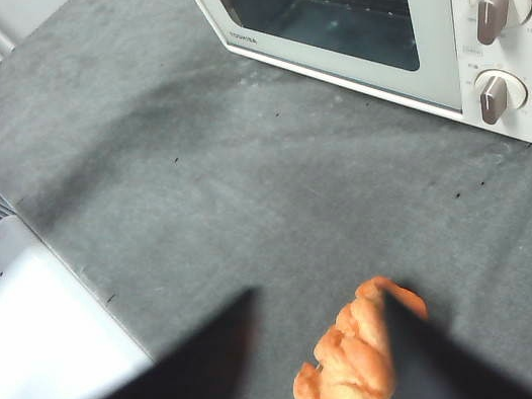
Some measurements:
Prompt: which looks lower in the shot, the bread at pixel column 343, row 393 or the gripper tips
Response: The bread at pixel column 343, row 393.

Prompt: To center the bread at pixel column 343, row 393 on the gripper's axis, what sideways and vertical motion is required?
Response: Right 1.7 cm, then down 15.2 cm.

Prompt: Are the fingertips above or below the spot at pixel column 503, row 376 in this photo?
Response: Above.

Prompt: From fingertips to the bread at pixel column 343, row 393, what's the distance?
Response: Roughly 19.3 cm.

